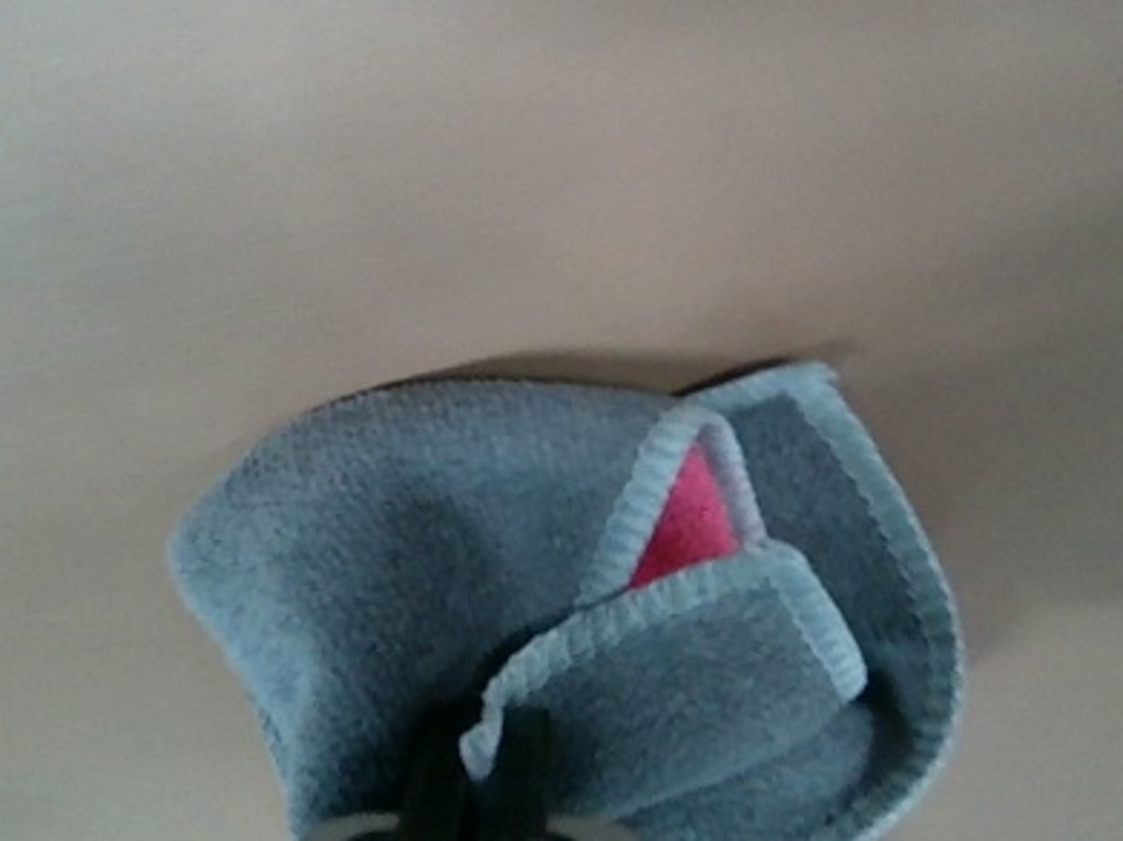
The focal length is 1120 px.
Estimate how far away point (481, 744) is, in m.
0.14
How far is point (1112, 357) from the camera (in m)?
0.17
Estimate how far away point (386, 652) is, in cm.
15.3
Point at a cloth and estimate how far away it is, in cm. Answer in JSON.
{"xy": [696, 575], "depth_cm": 15.4}
